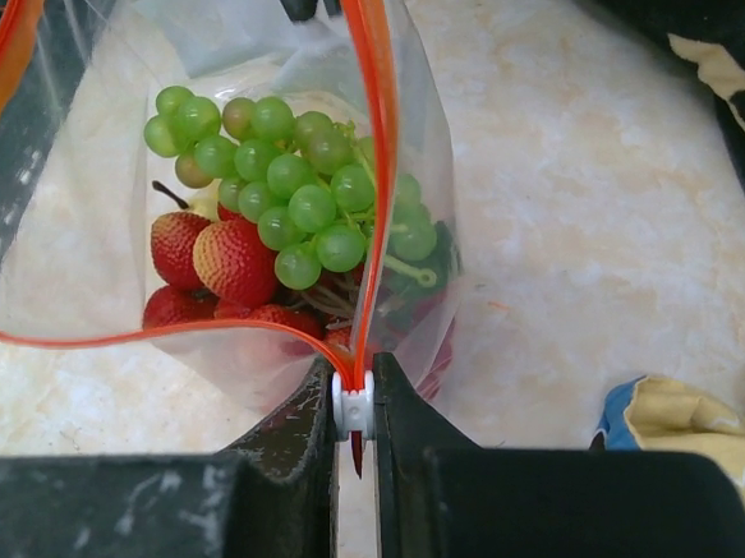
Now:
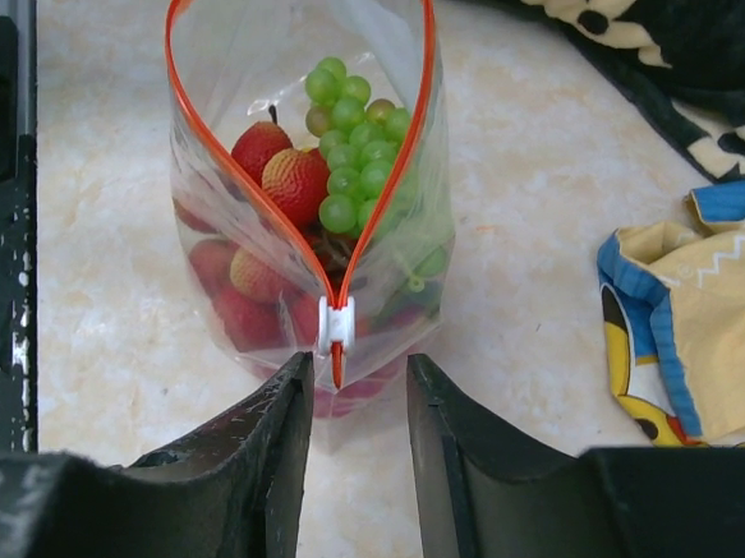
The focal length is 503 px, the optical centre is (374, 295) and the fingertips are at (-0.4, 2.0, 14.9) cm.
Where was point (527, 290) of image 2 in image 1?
[509, 396]
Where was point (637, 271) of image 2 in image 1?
[630, 444]
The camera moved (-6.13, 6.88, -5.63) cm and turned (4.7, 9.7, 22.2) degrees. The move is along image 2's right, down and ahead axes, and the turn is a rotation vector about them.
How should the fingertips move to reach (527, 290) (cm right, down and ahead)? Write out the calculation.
In image 1: (509, 396)
Lens distortion: small
Without the rotation = (509, 396) rotated by (-4.7, -9.7, -22.2) degrees = (459, 393)
Shift in y = 393 - 290 = 103 px
Pixels from centre = 393 - 295 = 98 px
Depth = (focal length * move down - pixels from centre * move ahead) / shift = (503 * 6.88 - 98 * (-5.63)) / 103 = (3460.64 - (-551.74)) / 103 = 4012.38 / 103 = 39.0 cm
Right of the camera = (x - centre x) * depth / focal length = (527 - 374) * 39.0 / 503 = 11.9 cm
Down from the camera = (y - centre y) * depth / focal length = (290 - 295) * 39.0 / 503 = -0.4 cm
From the fingertips = (right, down, depth) - fingertips = (11.9, -0.4, 39.0) - (-0.4, 2.0, 14.9) = (12.3, -2.4, 24.1) cm
If I closed now, would that point be between the fingertips? no
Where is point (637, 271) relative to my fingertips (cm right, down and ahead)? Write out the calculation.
In image 1: (630, 444)
Lens distortion: small
Without the rotation = (630, 444) rotated by (-4.7, -9.7, -22.2) degrees = (578, 389)
Shift in y = 389 - 271 = 118 px
Pixels from centre = 389 - 295 = 94 px
Depth = (focal length * move down - pixels from centre * move ahead) / shift = (503 * 6.88 - 94 * (-5.63)) / 118 = (3460.64 - (-529.22)) / 118 = 3989.86 / 118 = 33.8 cm
Right of the camera = (x - centre x) * depth / focal length = (637 - 374) * 33.8 / 503 = 17.7 cm
Down from the camera = (y - centre y) * depth / focal length = (271 - 295) * 33.8 / 503 = -1.6 cm
From the fingertips = (right, down, depth) - fingertips = (17.7, -1.6, 33.8) - (-0.4, 2.0, 14.9) = (18.1, -3.6, 18.9) cm
If I closed now, would that point be between the fingertips? no
